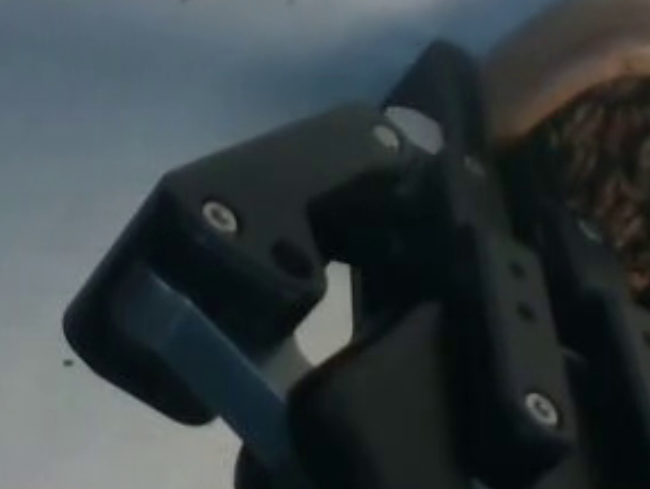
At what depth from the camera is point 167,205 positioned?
16.0 cm

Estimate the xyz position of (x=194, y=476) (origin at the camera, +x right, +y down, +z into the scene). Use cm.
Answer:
(-3.1, 5.5, 32.7)

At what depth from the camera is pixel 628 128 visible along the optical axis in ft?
0.827

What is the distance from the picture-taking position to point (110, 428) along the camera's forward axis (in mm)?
313

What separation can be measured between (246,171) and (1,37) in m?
0.092

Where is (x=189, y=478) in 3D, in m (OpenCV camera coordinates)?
(-0.032, 0.056, 0.327)

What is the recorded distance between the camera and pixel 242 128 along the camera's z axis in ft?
0.880

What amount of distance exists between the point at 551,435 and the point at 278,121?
0.129 m

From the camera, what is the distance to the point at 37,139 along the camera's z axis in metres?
0.262

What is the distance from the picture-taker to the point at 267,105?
26.6 centimetres

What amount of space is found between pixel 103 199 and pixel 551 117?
0.089m

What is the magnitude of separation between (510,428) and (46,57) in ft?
0.440

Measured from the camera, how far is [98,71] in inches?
10.05

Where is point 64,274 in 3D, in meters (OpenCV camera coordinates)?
(-0.054, 0.006, 0.283)

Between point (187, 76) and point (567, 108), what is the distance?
0.070 meters

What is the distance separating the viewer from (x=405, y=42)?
261 mm

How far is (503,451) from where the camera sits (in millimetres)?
152
